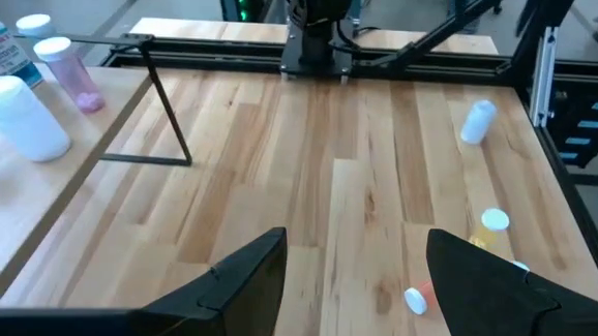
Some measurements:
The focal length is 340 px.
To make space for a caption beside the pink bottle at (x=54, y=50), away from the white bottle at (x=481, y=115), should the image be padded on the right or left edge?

left

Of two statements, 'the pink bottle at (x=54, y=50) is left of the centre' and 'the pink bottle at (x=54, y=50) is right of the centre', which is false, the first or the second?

the second

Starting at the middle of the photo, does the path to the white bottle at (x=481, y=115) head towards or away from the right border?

towards

